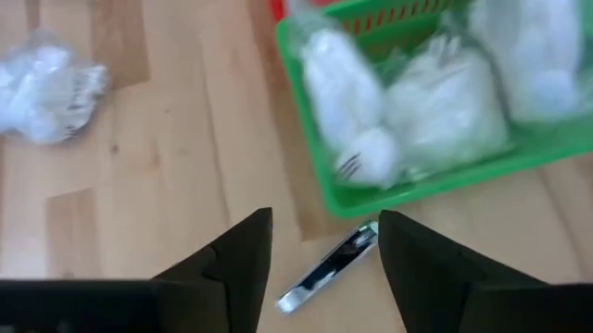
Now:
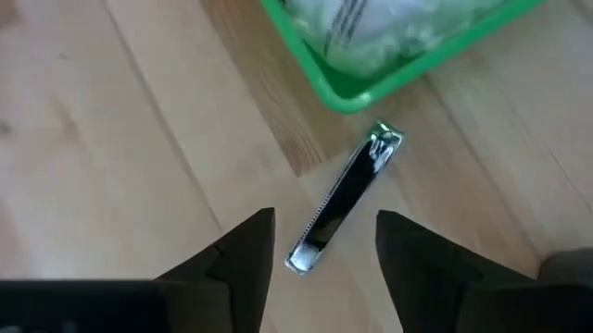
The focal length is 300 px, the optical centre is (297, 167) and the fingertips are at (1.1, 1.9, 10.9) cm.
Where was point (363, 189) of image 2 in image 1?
[346, 265]
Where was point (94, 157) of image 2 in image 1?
[166, 185]
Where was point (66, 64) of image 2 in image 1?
[167, 117]
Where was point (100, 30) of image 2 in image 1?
[197, 100]
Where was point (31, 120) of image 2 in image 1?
[133, 147]
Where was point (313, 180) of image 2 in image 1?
[313, 247]
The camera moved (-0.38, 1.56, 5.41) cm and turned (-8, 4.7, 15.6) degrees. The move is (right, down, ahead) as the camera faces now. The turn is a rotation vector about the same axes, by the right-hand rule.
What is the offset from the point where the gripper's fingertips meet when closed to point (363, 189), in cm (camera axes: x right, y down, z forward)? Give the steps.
Same point in image 1: (346, 265)
Lens distortion: small
With the camera's turn undone = (346, 265) rotated by (8, -4.7, -15.6) degrees = (338, 207)
Disparity in x = 338 - 363 = -25 px
Pixels from centre = 338 - 297 = 41 px
Depth = (focal length · move right - pixels from centre · move ahead) / disparity = (300 · (-0.38) - 41 · 5.41) / (-25) = (-114 - 221.81) / (-25) = -335.81 / (-25) = 13.4 cm
Right of the camera = (x - centre x) · depth / focal length = (363 - 297) · 13.4 / 300 = 2.9 cm
Down from the camera = (y - centre y) · depth / focal length = (189 - 167) · 13.4 / 300 = 1.0 cm
Offset = (right, down, depth) - fingertips = (2.9, 1.0, 13.4) - (1.1, 1.9, 10.9) = (1.8, -0.9, 2.5) cm
Between the fingers? no
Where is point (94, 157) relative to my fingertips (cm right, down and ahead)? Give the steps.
Same point in image 1: (166, 185)
Lens distortion: small
With the camera's turn undone = (166, 185) rotated by (8, -4.7, -15.6) degrees = (141, 183)
Disparity in x = 141 - 94 = 47 px
Pixels from centre = 141 - 297 = -156 px
Depth = (focal length · move right - pixels from centre · move ahead) / disparity = (300 · (-0.38) - (-156) · 5.41) / 47 = (-114 - (-843.96)) / 47 = 729.96 / 47 = 15.5 cm
Right of the camera = (x - centre x) · depth / focal length = (94 - 297) · 15.5 / 300 = -10.5 cm
Down from the camera = (y - centre y) · depth / focal length = (157 - 167) · 15.5 / 300 = -0.5 cm
Offset = (right, down, depth) - fingertips = (-10.5, -0.5, 15.5) - (1.1, 1.9, 10.9) = (-11.6, -2.4, 4.6) cm
Between the fingers? no
